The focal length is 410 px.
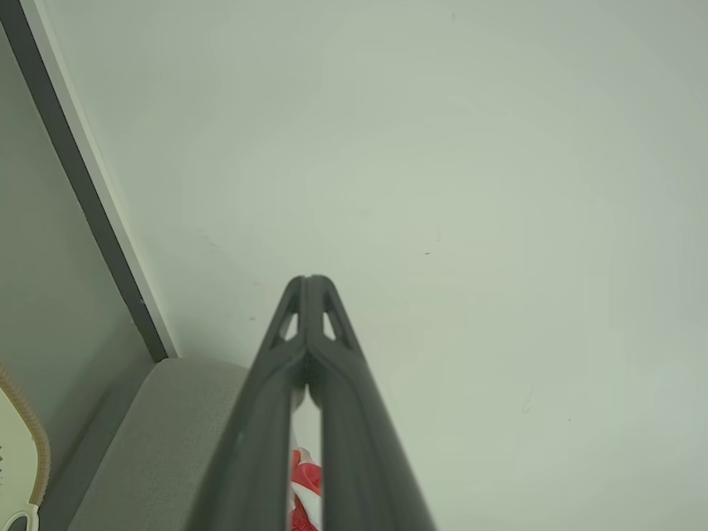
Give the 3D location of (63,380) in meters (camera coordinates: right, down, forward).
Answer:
(-0.489, 0.195, 0.617)

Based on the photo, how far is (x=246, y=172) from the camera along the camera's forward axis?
2.030ft

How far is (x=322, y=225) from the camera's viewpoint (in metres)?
0.673

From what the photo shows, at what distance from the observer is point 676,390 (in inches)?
32.39

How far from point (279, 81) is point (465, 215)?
13.74 inches

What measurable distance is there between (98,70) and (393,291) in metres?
0.580

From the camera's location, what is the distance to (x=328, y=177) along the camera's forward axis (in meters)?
0.630

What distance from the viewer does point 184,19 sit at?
502mm

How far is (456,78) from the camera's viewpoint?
1.846ft

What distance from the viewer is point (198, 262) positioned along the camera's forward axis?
70.4cm

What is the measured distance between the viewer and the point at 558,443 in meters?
0.886

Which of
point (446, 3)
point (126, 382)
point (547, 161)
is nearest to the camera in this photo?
point (446, 3)

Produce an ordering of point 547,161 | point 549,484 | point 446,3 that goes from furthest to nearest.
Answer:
point 549,484
point 547,161
point 446,3

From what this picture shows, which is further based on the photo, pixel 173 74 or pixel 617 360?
pixel 617 360

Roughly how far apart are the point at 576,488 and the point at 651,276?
0.573 meters

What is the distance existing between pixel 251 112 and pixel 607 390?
819 millimetres

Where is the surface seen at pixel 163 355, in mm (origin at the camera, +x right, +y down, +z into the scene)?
(-415, 197, 834)

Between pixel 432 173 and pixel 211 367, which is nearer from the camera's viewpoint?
pixel 432 173

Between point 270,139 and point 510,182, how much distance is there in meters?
0.366

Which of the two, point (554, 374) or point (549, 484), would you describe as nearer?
point (554, 374)

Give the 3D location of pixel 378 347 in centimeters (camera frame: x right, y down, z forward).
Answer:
(4.9, 16.3, 81.0)

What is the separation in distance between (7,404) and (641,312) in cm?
90.0

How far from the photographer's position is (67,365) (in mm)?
627
